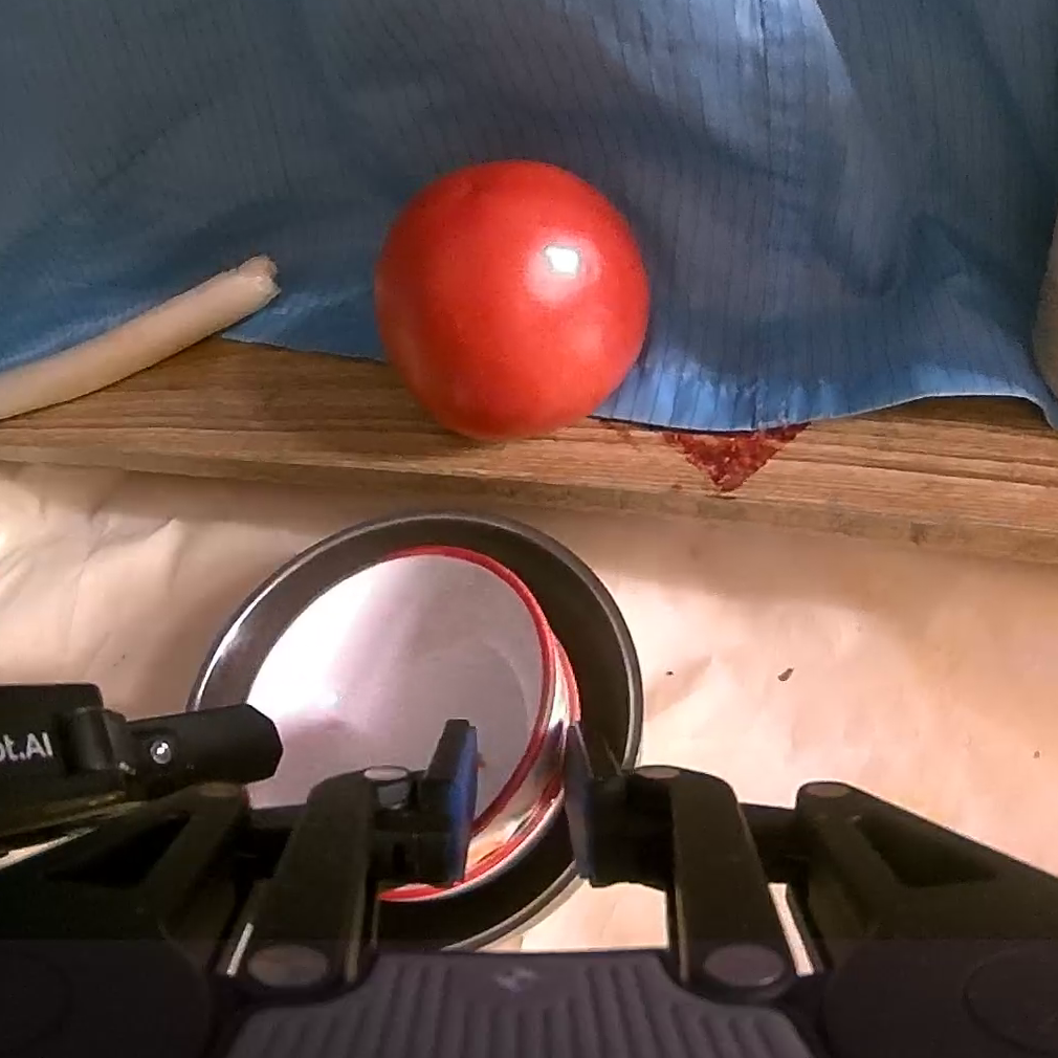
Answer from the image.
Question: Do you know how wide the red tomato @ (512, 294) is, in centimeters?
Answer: 6.9

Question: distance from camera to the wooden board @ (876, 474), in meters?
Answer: 0.181

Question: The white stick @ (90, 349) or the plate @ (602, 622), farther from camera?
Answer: white stick

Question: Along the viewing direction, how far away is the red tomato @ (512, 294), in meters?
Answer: 0.171

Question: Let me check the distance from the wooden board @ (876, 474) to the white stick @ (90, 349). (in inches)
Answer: 11.2

